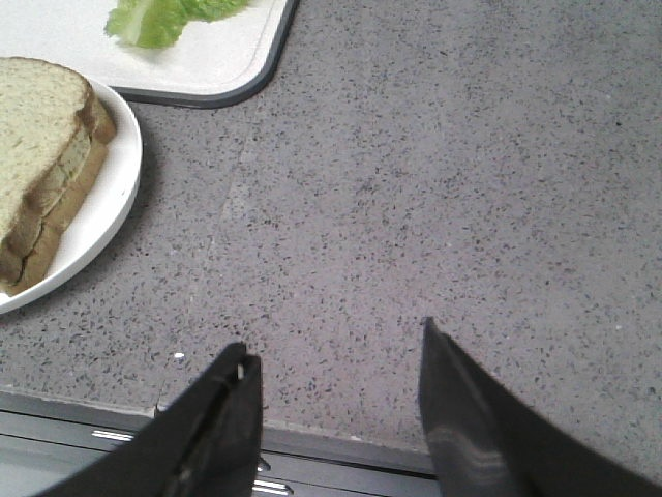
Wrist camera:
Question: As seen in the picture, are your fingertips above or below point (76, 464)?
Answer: Above.

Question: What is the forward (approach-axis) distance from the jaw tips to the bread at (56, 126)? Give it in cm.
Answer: 19.5

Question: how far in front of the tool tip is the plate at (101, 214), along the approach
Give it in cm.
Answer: 18.2

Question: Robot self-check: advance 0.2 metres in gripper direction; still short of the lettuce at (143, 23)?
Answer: Yes.

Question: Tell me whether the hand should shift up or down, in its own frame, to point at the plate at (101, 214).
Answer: down

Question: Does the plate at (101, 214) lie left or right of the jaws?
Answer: left

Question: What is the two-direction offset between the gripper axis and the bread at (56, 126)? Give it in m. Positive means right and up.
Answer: (-0.158, 0.027)

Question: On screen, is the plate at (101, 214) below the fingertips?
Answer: No.

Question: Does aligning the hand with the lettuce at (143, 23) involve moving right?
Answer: No.

